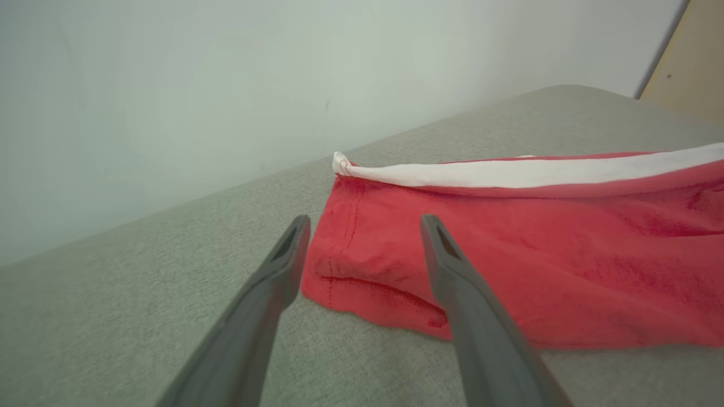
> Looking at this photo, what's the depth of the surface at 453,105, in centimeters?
It's about 56.0 cm away.
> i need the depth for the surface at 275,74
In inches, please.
That's 14.9 in.
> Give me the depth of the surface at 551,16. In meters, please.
About 0.550 m from the camera.
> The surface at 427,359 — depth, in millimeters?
I'd estimate 139 mm.
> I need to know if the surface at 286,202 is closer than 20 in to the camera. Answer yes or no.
yes
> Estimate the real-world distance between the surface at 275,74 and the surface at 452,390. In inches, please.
That's roughly 16.2 in.
